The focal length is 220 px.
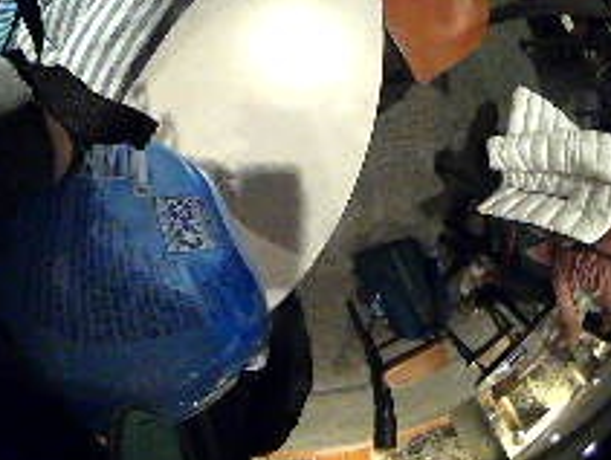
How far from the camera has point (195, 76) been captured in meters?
0.112

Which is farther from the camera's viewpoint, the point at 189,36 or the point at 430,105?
the point at 430,105

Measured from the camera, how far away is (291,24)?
3.99 inches

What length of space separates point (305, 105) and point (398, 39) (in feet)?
1.138

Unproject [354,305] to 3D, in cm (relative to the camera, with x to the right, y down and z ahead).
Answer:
(24.5, 38.6, 109.0)

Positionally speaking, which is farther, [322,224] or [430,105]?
[430,105]

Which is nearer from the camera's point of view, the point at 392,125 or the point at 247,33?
the point at 247,33

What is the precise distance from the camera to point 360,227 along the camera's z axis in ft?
3.042

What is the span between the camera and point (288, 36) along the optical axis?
0.347 ft

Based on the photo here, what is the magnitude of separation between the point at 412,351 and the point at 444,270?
17.68 inches

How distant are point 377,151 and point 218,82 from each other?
31.42 inches

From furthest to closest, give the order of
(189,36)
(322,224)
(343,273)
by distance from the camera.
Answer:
(343,273), (322,224), (189,36)

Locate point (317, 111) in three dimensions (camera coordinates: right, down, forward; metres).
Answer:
(0.008, -0.081, 0.135)

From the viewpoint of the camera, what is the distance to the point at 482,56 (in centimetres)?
63.0

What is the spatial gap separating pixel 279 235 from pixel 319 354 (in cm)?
133.1

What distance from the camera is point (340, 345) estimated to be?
1.248 meters

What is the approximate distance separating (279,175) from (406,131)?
32.77 inches

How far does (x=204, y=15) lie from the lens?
0.295 ft

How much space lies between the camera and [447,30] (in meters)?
0.265

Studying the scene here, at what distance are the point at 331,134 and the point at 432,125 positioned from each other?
888 millimetres

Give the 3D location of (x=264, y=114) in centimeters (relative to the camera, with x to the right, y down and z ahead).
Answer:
(-2.8, -7.7, 13.2)

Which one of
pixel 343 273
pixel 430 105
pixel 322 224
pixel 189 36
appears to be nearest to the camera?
pixel 189 36

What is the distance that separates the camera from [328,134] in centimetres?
14.4
